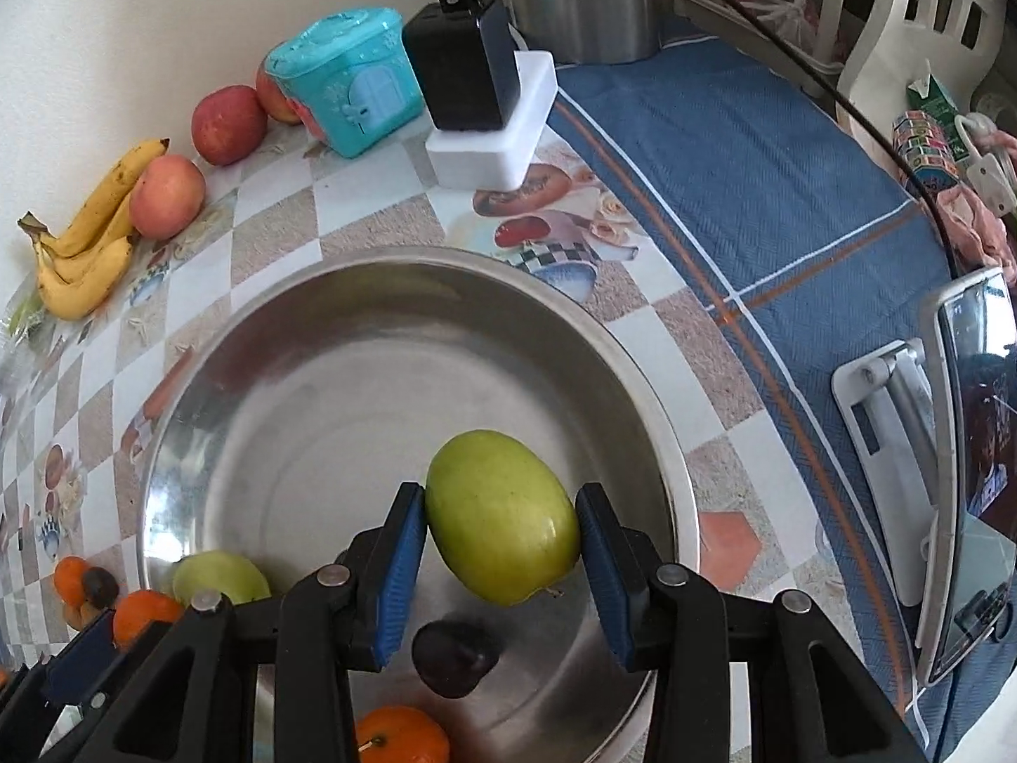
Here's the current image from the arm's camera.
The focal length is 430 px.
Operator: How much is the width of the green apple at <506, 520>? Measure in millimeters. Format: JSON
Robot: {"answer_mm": 38}
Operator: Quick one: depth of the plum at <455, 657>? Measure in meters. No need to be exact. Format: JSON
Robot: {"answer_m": 0.12}
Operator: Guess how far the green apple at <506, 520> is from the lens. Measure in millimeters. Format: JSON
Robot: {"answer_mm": 104}
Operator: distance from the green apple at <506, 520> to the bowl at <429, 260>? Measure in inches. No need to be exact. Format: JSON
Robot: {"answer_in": 4}
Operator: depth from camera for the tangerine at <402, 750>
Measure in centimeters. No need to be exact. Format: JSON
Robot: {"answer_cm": 10}
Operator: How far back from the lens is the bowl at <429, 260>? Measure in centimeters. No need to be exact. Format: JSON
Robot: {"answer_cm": 16}
